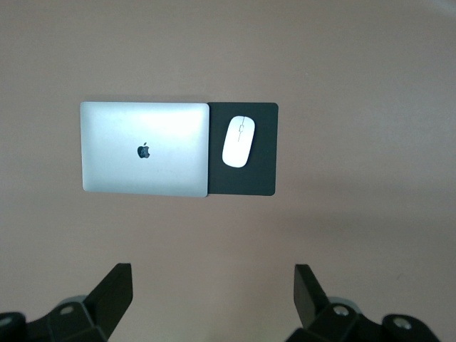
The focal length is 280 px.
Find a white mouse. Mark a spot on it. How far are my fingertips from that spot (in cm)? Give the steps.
Where the fingertips would meet: pixel (212, 278), depth ~ 16.4 cm
White mouse: pixel (241, 128), depth ~ 61.1 cm
Forward = object depth - fingertip depth = 61.1 - 16.4 = 44.7 cm
Right of the fingertips ~ 3.4 cm
Down from the fingertips ~ -16.3 cm
Distance = sqrt(forward**2 + right**2 + down**2) = sqrt(44.7**2 + 3.4**2 + (-16.3)**2) = 47.7 cm
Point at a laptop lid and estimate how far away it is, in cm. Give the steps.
Position in the image: (147, 149)
Edges: (81, 148), (207, 150)
Apparent size = sqrt((207 - 81)**2 + (150 - 148)**2) = 126 px
Real size ~ 30.3 cm
Depth = focal length * real size / apparent size = 280 * 30.3 / 126 = 67.3 cm
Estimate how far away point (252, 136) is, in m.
0.611
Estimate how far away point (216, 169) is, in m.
0.634
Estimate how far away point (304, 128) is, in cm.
60.9
